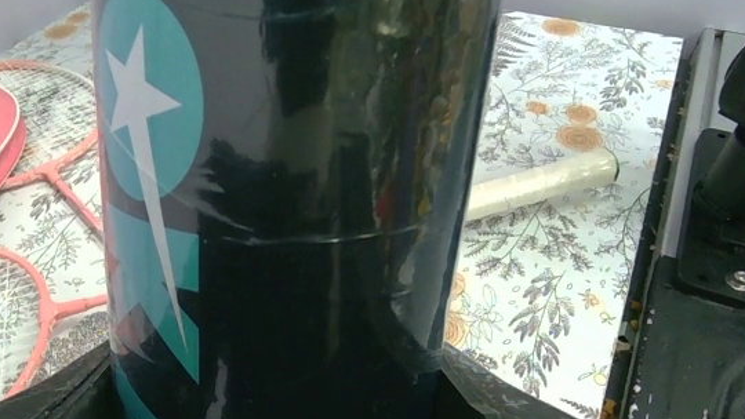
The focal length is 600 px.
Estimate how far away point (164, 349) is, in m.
0.095
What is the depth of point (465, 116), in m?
0.086
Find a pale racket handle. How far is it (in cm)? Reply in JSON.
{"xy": [588, 171], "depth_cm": 44.3}
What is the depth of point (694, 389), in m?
0.350
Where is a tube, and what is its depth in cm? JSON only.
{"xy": [295, 48], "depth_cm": 7.2}
